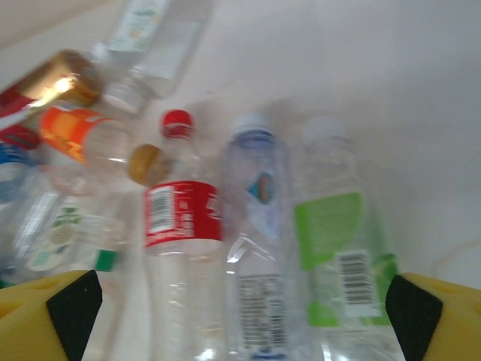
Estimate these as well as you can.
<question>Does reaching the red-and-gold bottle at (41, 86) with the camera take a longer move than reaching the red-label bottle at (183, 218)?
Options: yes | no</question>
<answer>yes</answer>
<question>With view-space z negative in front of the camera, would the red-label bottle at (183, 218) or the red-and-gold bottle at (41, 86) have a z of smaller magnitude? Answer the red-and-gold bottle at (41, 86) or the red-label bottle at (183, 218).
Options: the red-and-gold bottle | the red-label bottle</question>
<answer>the red-label bottle</answer>
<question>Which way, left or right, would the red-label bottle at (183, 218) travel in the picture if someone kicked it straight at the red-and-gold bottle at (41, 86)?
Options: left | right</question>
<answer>left</answer>
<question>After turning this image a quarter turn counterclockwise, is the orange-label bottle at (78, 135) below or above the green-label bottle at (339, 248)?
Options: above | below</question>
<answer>below</answer>
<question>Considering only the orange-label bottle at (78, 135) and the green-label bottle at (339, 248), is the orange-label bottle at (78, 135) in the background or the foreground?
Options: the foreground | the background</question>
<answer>the background</answer>
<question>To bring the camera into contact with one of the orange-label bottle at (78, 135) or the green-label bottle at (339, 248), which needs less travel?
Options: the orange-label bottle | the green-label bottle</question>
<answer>the green-label bottle</answer>
